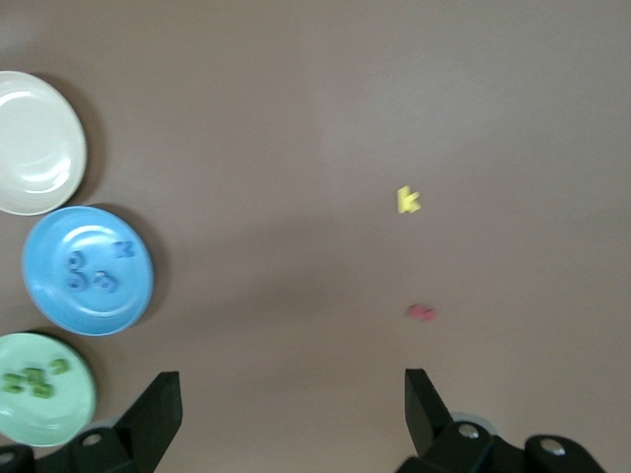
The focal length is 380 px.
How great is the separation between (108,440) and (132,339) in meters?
0.566

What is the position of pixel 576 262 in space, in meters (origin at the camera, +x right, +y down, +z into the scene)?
(0.353, 0.034, 0.517)

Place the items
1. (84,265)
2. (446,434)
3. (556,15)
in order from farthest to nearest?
(84,265) > (556,15) > (446,434)

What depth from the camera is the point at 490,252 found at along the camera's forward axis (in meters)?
0.525

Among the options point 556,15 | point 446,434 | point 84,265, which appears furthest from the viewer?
point 84,265

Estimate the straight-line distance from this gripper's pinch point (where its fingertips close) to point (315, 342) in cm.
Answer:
42.2

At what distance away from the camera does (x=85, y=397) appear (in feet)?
2.000

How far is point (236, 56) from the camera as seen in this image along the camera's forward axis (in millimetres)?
508

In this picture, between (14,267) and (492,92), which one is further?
(14,267)

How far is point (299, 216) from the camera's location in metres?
0.541

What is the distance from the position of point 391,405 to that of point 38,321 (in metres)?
0.581

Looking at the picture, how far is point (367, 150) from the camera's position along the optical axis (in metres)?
0.515

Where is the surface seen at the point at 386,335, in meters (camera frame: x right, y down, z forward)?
(0.102, 0.144, 0.562)

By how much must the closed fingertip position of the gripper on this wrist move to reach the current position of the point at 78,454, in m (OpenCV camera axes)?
(-0.051, -0.004, -0.066)

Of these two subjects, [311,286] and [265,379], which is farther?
[265,379]

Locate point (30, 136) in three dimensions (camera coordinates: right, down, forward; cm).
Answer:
(-42.1, -14.9, 55.2)

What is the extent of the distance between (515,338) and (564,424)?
6.22 inches

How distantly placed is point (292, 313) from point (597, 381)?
1.486 feet

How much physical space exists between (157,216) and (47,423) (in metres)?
0.409

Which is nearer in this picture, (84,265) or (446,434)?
(446,434)

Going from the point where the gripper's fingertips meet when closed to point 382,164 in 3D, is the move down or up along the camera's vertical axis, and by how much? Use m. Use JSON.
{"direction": "up", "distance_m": 0.160}

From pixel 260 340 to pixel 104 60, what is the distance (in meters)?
0.459

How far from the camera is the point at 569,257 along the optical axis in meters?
0.517

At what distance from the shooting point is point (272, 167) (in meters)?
0.531

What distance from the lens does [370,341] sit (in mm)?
566

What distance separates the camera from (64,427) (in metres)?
0.626

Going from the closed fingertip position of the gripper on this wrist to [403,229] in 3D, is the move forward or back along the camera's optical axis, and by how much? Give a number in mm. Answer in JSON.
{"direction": "forward", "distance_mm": 367}
